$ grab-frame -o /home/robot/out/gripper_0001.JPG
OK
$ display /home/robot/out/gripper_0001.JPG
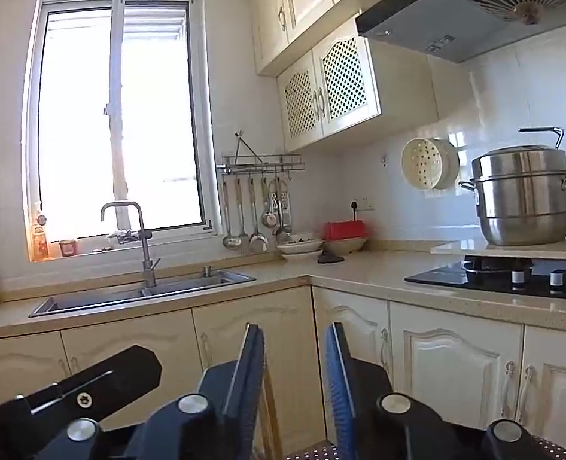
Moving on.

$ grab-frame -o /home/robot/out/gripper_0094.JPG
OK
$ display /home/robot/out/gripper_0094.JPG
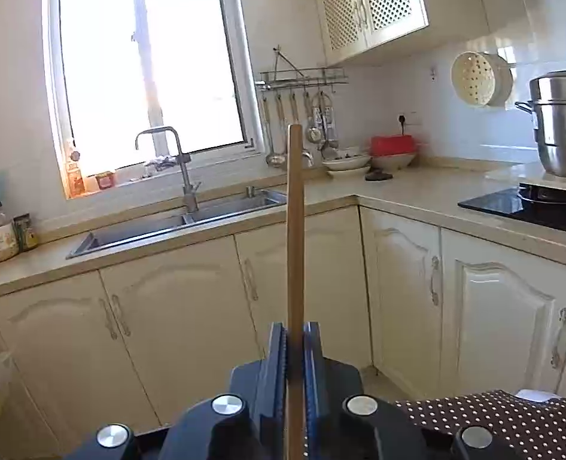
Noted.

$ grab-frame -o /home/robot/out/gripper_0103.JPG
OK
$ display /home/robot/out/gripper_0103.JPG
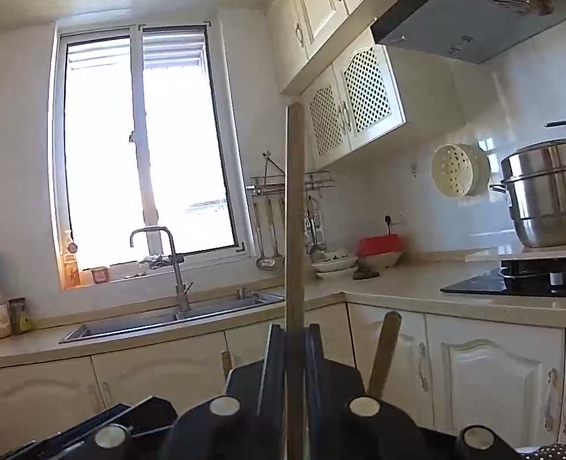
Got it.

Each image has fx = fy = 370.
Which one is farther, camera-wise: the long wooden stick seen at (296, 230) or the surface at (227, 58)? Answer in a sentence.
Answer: Given the long wooden stick seen at (296, 230) and the surface at (227, 58), the farther one from the lens is the surface at (227, 58).
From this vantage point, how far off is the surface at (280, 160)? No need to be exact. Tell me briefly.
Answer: The surface at (280, 160) is at a depth of 74 inches.
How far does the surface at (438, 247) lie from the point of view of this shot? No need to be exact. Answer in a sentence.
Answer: The distance between the lens and the surface at (438, 247) is 63 inches.
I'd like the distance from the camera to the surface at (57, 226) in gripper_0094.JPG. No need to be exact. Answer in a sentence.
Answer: Along the camera's viewing axis, the surface at (57, 226) in gripper_0094.JPG is 56 inches out.
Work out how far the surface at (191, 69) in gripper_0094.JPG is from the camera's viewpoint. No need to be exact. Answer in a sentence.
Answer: The z-distance from the camera to the surface at (191, 69) in gripper_0094.JPG is 64 inches.
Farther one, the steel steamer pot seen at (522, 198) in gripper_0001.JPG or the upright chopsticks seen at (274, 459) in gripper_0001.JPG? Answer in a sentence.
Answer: Between the upright chopsticks seen at (274, 459) in gripper_0001.JPG and the steel steamer pot seen at (522, 198) in gripper_0001.JPG, the one that lies farther from the camera is the steel steamer pot.
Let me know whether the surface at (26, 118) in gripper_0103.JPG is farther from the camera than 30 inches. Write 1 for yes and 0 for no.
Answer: 1
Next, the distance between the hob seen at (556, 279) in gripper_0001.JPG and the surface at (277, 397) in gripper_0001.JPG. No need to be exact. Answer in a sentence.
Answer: The distance of the hob seen at (556, 279) in gripper_0001.JPG from the surface at (277, 397) in gripper_0001.JPG is about 40 inches.
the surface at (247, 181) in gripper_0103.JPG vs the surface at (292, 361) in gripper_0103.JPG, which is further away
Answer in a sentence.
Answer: Of the surface at (247, 181) in gripper_0103.JPG and the surface at (292, 361) in gripper_0103.JPG, the one farther from the camera is the surface at (247, 181) in gripper_0103.JPG.
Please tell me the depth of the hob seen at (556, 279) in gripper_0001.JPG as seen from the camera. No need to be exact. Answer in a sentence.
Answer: Looking through the camera, the hob seen at (556, 279) in gripper_0001.JPG is about 24 inches away.
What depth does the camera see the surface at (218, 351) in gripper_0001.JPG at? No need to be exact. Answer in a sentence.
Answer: Relative to the camera, the surface at (218, 351) in gripper_0001.JPG sits at a depth of 46 inches.
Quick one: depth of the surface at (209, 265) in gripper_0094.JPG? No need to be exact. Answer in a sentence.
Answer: Along the camera's viewing axis, the surface at (209, 265) in gripper_0094.JPG is 44 inches out.
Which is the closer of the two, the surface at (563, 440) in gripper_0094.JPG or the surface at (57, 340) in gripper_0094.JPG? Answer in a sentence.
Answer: Out of the surface at (563, 440) in gripper_0094.JPG and the surface at (57, 340) in gripper_0094.JPG, closest to the camera is the surface at (563, 440) in gripper_0094.JPG.
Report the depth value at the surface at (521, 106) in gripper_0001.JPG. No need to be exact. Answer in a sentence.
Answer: Along the camera's viewing axis, the surface at (521, 106) in gripper_0001.JPG is 41 inches out.
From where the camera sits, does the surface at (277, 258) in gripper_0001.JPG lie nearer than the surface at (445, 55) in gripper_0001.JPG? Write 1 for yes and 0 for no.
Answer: 0
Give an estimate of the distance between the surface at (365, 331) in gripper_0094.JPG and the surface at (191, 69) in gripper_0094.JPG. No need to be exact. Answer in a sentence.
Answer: The surface at (191, 69) in gripper_0094.JPG lies at a distance from the surface at (365, 331) in gripper_0094.JPG of about 56 inches.
